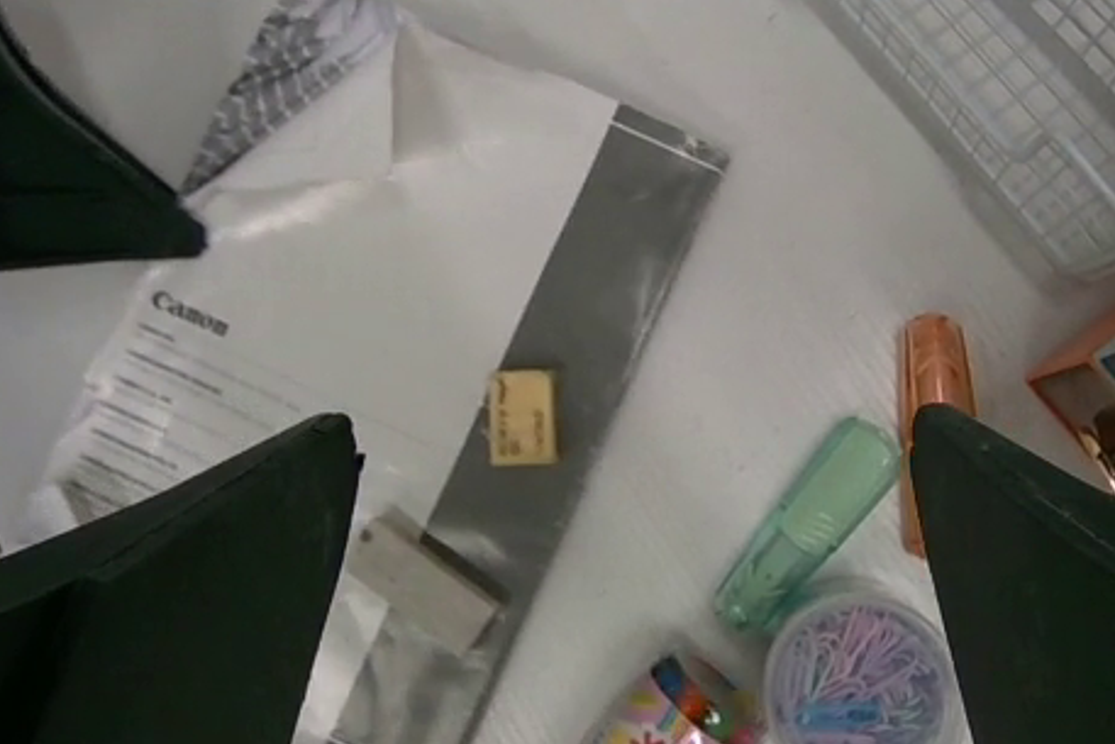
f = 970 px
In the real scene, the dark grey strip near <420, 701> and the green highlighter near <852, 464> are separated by 18 cm, point to point.
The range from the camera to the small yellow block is 35 cm.
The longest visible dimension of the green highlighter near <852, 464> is 8 cm.
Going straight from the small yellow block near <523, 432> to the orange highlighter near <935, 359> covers 15 cm.
